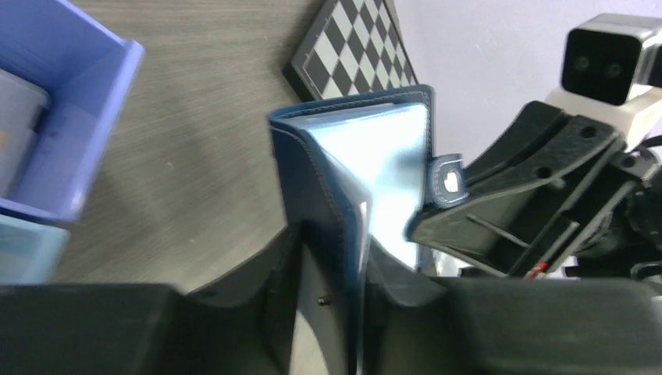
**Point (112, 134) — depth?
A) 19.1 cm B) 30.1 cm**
A)

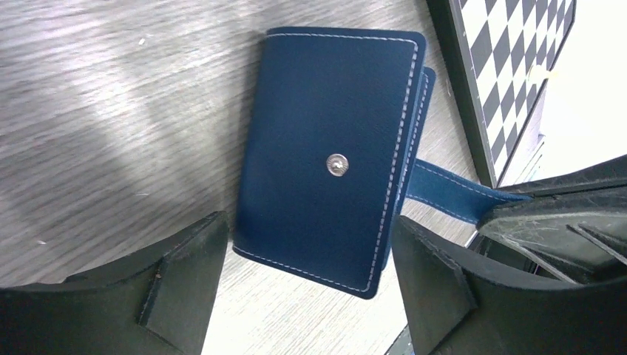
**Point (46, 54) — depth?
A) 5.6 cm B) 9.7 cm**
B)

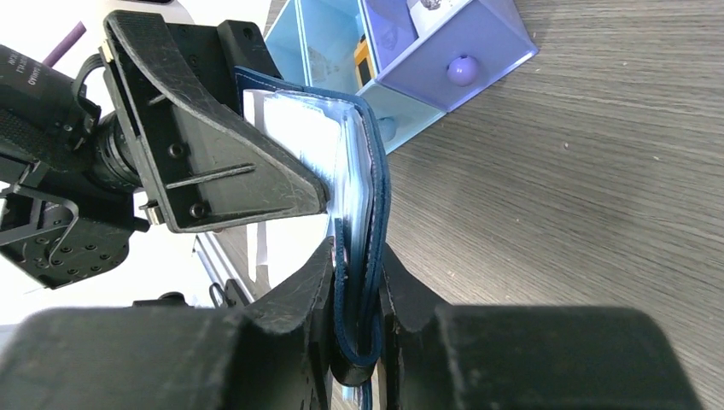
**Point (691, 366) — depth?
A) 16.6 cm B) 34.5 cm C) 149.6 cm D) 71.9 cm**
A)

